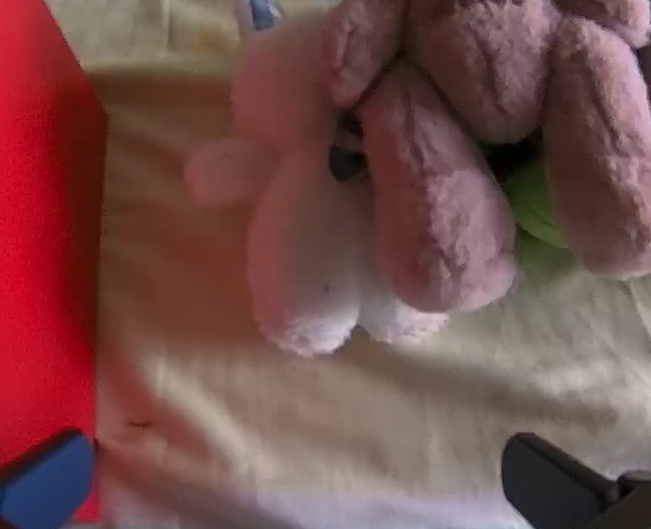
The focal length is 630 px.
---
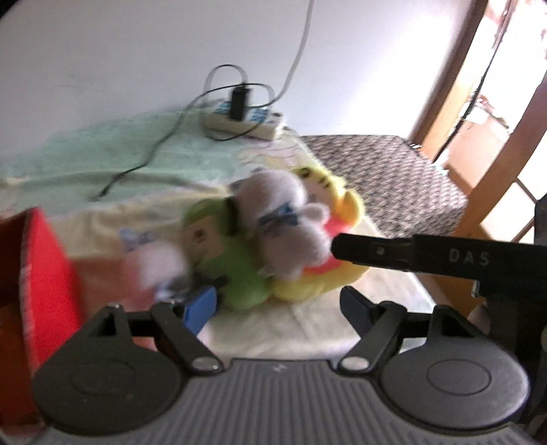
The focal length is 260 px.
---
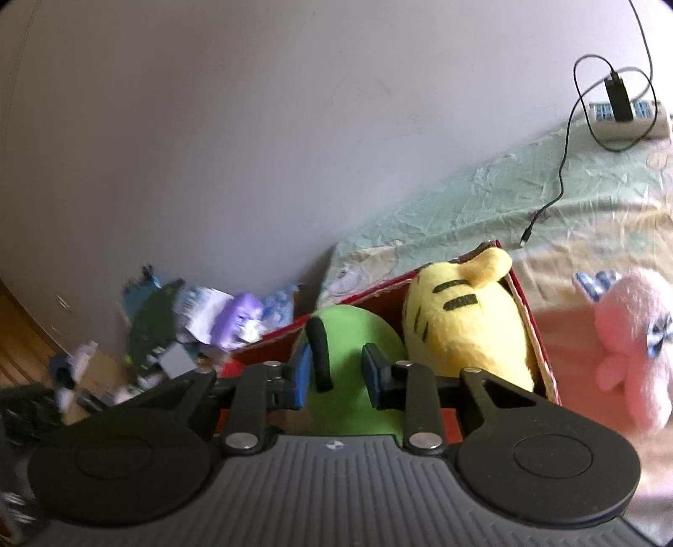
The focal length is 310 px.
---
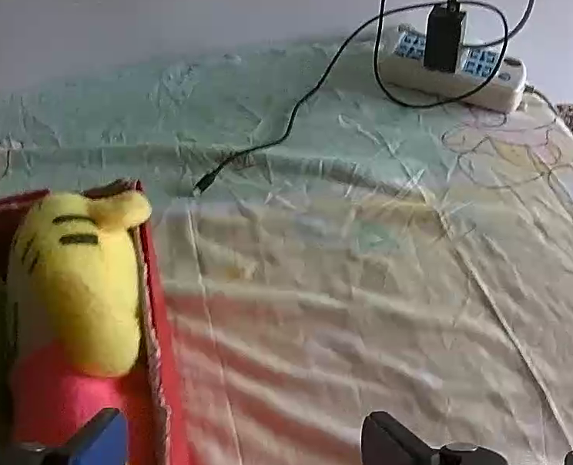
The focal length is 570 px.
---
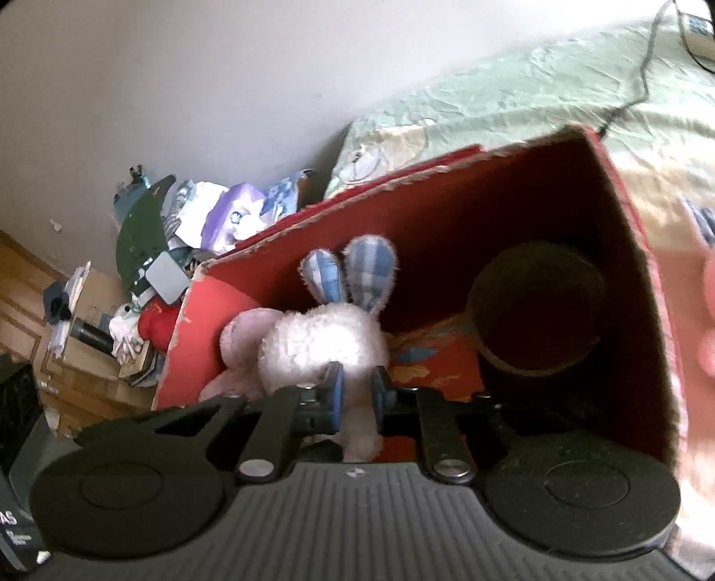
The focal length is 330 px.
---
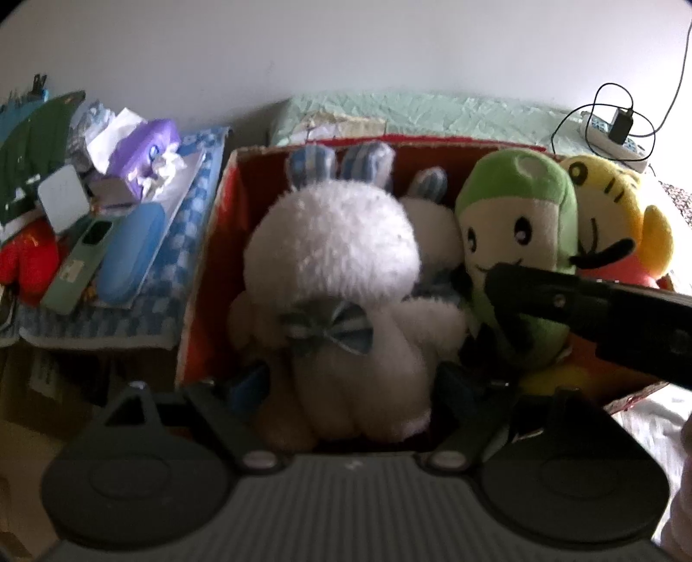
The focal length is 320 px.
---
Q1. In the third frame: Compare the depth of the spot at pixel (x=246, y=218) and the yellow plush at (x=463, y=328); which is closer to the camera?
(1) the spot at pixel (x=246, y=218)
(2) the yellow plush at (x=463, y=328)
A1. 2

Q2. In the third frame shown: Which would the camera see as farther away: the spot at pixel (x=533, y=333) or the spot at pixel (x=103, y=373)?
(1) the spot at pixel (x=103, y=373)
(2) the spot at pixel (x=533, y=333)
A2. 1

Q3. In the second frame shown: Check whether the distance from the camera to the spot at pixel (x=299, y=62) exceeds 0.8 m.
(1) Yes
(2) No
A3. 2

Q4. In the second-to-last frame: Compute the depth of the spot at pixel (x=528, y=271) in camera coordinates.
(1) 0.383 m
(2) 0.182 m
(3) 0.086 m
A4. 2

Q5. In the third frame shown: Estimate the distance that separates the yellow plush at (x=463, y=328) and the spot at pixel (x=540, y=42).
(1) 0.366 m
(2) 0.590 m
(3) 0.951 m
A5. 2

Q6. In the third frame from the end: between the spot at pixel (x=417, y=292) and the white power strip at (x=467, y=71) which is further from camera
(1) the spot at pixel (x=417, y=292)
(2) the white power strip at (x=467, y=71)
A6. 2

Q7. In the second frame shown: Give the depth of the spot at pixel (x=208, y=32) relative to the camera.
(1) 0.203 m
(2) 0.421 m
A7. 2

